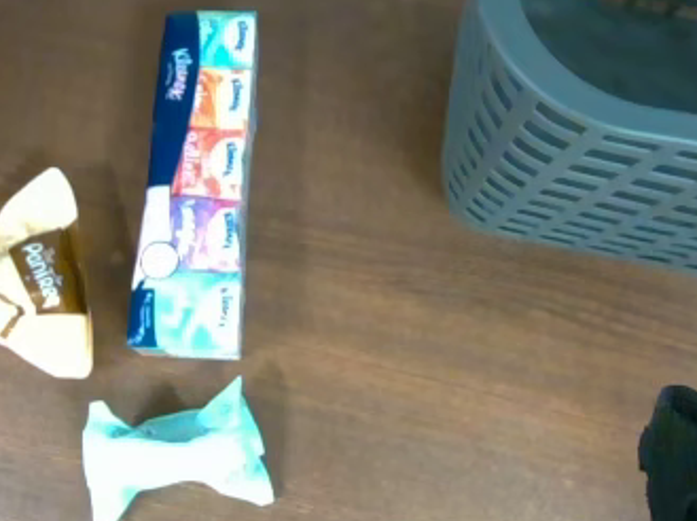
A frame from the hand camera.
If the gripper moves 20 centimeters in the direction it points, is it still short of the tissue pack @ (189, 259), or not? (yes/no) Yes
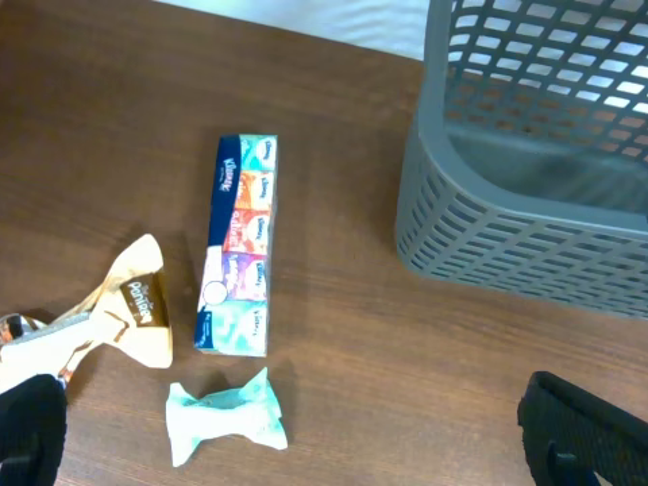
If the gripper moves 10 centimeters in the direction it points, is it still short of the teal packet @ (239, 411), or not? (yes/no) Yes
